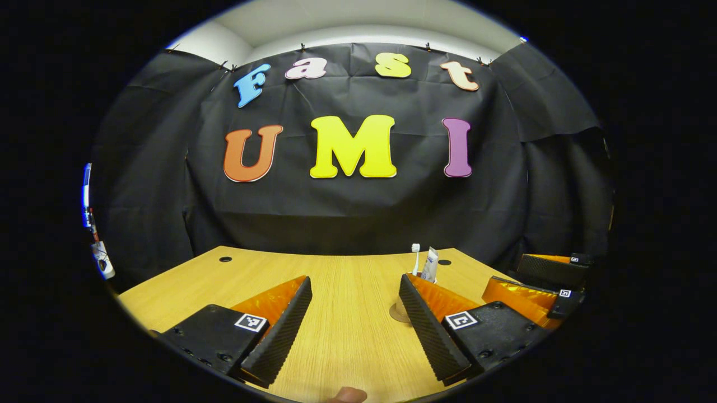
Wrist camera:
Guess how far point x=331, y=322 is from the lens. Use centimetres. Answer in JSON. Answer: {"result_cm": 29.9}
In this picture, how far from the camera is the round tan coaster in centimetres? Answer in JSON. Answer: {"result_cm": 31.8}
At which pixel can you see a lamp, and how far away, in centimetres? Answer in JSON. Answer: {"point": null, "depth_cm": null}
